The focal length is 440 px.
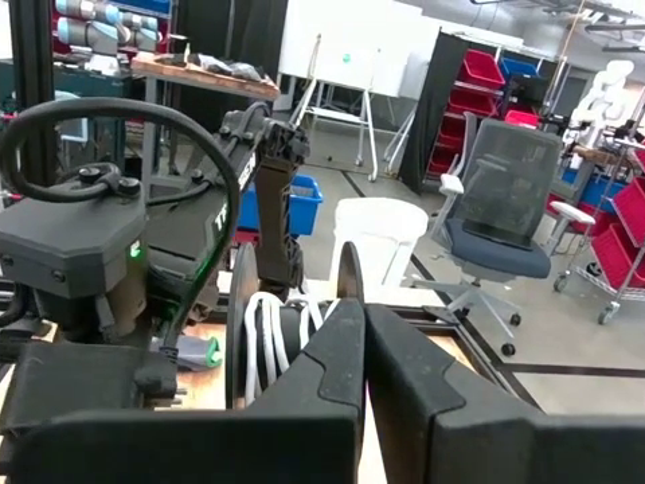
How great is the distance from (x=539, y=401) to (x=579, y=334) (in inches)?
35.61

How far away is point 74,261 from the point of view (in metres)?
0.201

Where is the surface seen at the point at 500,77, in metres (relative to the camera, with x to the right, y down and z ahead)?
(1.887, -1.745, 4.607)

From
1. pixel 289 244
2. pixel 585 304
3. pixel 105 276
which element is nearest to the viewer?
pixel 105 276

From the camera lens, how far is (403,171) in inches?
193.85

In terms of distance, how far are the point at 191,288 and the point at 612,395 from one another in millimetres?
2521

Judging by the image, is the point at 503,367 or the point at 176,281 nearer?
the point at 176,281

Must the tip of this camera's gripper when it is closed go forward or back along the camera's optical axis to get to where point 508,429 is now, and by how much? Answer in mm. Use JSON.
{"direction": "back", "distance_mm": 67}

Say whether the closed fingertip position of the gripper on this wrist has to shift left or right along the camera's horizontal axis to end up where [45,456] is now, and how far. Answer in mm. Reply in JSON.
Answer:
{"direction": "left", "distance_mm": 33}

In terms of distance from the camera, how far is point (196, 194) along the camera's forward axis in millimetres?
365

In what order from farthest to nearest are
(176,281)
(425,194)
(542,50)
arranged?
(542,50) > (425,194) > (176,281)

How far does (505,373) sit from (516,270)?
50.8 cm

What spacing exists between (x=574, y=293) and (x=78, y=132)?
11.156 ft

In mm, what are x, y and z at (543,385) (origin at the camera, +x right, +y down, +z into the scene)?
(1080, 701, 2112)

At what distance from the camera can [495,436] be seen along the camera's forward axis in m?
0.044

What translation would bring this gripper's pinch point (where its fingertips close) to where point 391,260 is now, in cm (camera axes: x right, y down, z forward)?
(29.9, 6.3, 185.0)

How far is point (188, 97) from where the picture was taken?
310.3cm

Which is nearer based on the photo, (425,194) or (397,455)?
(397,455)

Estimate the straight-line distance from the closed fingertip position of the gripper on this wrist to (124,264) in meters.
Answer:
0.163

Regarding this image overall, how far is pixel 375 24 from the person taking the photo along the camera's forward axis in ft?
15.397

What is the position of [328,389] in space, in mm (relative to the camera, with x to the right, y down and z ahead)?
(1, 21, 63)

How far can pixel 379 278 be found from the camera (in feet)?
6.600

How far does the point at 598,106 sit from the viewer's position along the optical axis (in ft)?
10.087

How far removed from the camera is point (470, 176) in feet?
7.930

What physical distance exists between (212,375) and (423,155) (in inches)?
170.83

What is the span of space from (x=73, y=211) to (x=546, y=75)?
553.7 cm

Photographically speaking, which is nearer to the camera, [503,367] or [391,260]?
[391,260]
